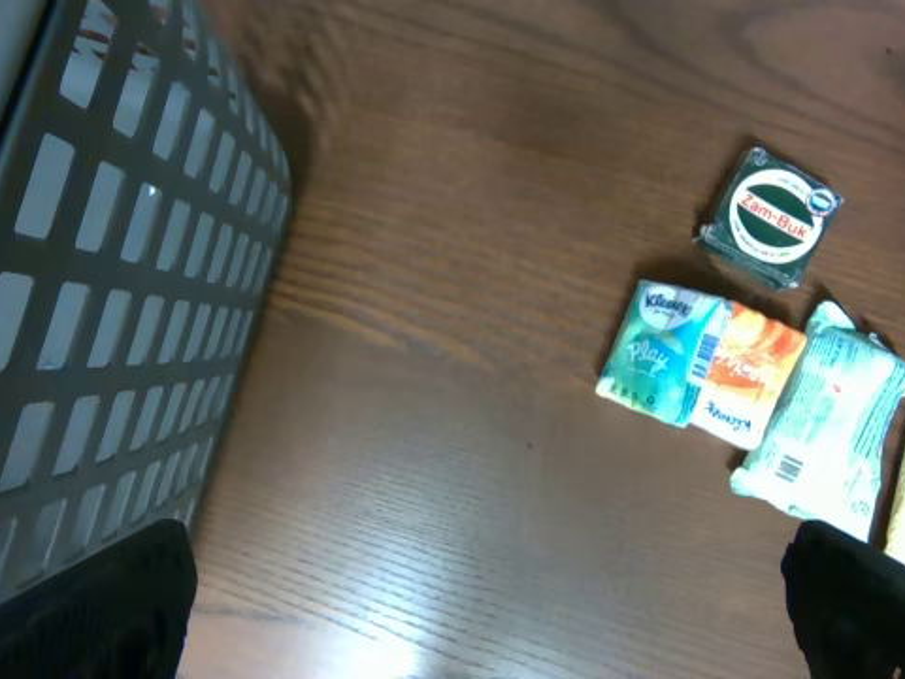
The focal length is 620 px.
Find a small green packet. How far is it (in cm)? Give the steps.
Location: (777, 206)
Edge pixels: (743, 267), (800, 169)
Size in the image = √((800 - 743)² + (267 - 169)²) = 113 px
True size ≈ 6.6 cm
Depth = focal length · true size / size in the image = 620 · 6.6 / 113 = 36.2 cm
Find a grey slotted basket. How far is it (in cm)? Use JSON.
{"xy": [57, 395], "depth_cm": 18.9}
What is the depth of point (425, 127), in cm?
38.9
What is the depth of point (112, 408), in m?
0.226
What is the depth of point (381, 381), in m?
0.383
